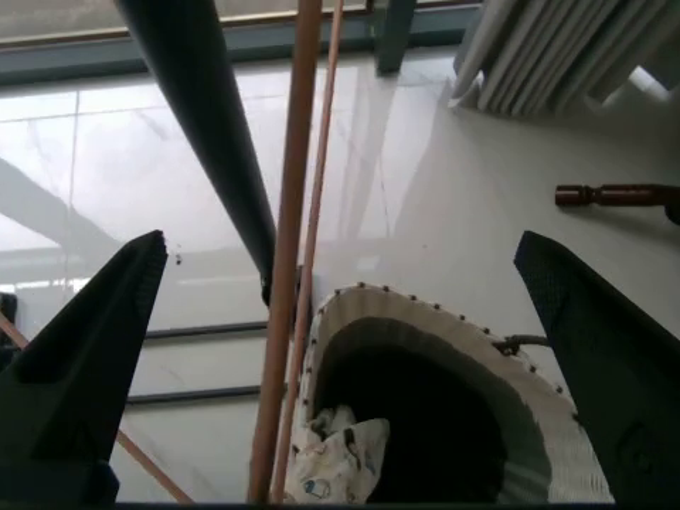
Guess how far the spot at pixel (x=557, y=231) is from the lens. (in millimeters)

Roughly 1170 mm

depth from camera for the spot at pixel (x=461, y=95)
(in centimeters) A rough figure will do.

Roughly 122 cm

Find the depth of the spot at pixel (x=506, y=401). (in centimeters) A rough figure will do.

Roughly 81 cm

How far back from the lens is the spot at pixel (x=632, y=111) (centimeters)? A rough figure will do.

Roughly 127 cm

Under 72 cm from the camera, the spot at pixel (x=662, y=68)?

No

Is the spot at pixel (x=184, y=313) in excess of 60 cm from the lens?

Yes

